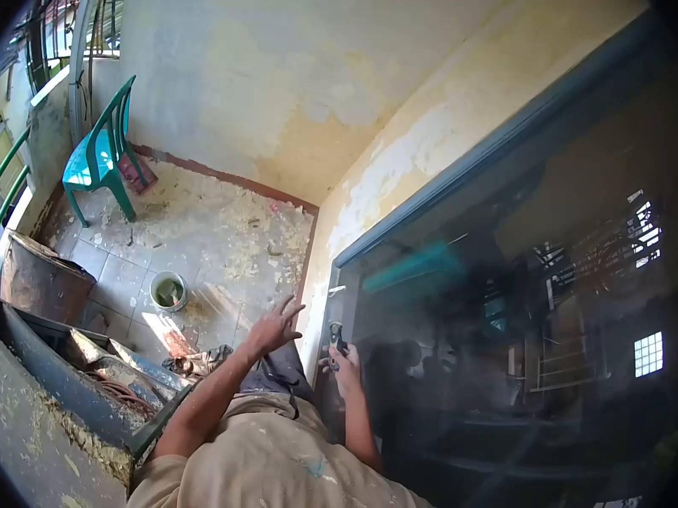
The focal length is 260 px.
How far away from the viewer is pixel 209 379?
1.167 ft

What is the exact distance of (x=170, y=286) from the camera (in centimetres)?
110.1

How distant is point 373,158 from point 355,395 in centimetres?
96.8

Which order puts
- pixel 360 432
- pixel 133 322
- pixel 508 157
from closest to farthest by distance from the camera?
pixel 360 432, pixel 508 157, pixel 133 322

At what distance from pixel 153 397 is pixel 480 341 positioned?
7.004ft

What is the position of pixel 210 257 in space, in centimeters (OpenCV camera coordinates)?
(-73.8, 1.8, 136.5)

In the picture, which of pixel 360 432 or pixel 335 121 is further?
pixel 335 121

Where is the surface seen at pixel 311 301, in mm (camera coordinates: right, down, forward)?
(-132, 231, 1239)

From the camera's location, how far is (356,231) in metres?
1.031

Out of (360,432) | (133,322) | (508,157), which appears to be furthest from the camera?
(133,322)

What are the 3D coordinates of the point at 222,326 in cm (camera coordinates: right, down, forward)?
(-61.8, 38.3, 124.3)

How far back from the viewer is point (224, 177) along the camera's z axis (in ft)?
5.089

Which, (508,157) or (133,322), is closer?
(508,157)

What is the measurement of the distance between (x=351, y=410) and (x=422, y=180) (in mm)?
619

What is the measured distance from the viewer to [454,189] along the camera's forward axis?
23.82 inches

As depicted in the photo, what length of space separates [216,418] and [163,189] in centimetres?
149.6

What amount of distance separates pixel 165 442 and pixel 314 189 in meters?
1.511

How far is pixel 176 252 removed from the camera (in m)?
1.277

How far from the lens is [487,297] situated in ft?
5.889

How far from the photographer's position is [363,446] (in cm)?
38.4

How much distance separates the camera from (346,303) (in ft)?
3.576

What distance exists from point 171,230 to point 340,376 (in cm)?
133.4
